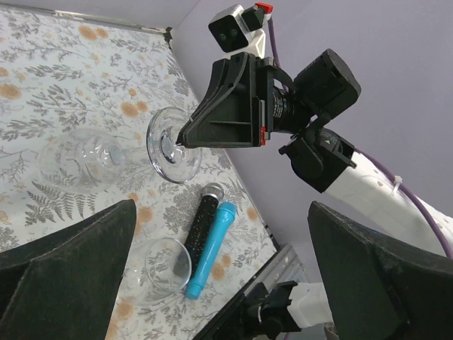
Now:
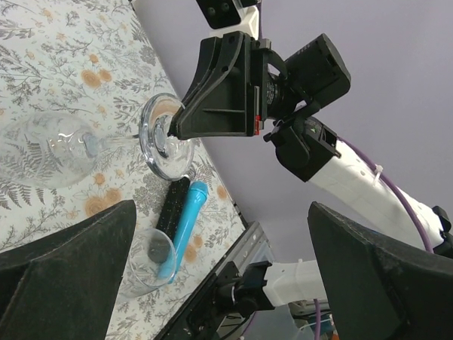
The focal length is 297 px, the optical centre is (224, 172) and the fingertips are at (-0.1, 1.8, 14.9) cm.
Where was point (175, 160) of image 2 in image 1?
[181, 166]
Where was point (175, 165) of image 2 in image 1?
[181, 170]
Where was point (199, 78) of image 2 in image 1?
[209, 95]
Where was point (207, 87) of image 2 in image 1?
[213, 102]
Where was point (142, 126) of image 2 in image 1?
[149, 136]
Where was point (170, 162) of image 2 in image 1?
[177, 167]
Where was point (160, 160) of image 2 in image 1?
[167, 165]
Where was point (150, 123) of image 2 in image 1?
[156, 133]
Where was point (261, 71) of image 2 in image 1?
[266, 86]
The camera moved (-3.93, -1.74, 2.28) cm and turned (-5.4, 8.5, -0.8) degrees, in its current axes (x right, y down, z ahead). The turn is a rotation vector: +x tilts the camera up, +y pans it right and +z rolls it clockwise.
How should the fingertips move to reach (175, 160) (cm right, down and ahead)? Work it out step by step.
In image 1: (181, 166)
Lens distortion: small
With the camera's turn undone = (181, 166) rotated by (5.4, -8.5, 0.8) degrees = (134, 136)
Shift in x = 134 - 175 = -41 px
Pixels from centre = 134 - 224 = -90 px
Depth = (focal length * move right - pixels from centre * move ahead) / shift = (297 * (-3.93) - (-90) * 2.28) / (-41) = (-1167.21 - (-205.2)) / (-41) = -962.01 / (-41) = 23.5 cm
Right of the camera = (x - centre x) * depth / focal length = (175 - 224) * 23.5 / 297 = -3.9 cm
Down from the camera = (y - centre y) * depth / focal length = (160 - 172) * 23.5 / 297 = -0.9 cm
From the fingertips = (right, down, depth) - fingertips = (-3.9, -0.9, 23.5) - (-0.1, 1.8, 14.9) = (-3.8, -2.7, 8.6) cm
If I closed now, would that point be between the fingertips? no
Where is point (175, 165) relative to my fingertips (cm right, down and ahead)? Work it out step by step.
In image 1: (181, 170)
Lens distortion: small
With the camera's turn undone = (181, 170) rotated by (5.4, -8.5, 0.8) degrees = (135, 140)
Shift in x = 135 - 175 = -40 px
Pixels from centre = 135 - 224 = -89 px
Depth = (focal length * move right - pixels from centre * move ahead) / shift = (297 * (-3.93) - (-89) * 2.28) / (-40) = (-1167.21 - (-202.92)) / (-40) = -964.29 / (-40) = 24.1 cm
Right of the camera = (x - centre x) * depth / focal length = (175 - 224) * 24.1 / 297 = -4.0 cm
Down from the camera = (y - centre y) * depth / focal length = (165 - 172) * 24.1 / 297 = -0.6 cm
From the fingertips = (right, down, depth) - fingertips = (-4.0, -0.6, 24.1) - (-0.1, 1.8, 14.9) = (-3.9, -2.4, 9.2) cm
If I closed now, would that point be between the fingertips? no
